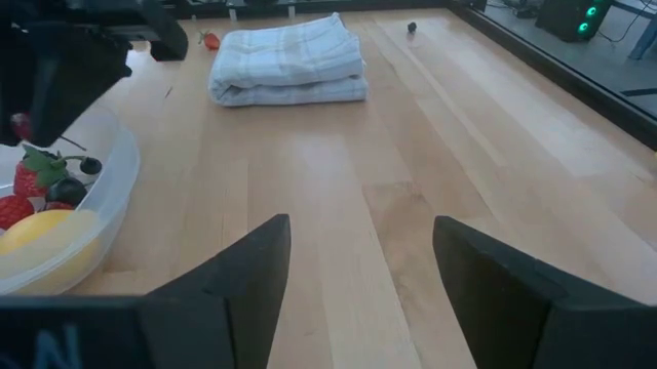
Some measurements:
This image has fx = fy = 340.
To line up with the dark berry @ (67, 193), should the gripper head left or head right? left
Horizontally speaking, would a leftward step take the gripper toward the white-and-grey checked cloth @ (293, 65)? yes
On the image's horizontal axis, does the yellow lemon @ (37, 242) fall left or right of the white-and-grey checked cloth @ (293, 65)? left
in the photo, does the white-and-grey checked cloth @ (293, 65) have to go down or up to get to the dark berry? down
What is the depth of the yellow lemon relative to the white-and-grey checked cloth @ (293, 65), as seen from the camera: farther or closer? closer
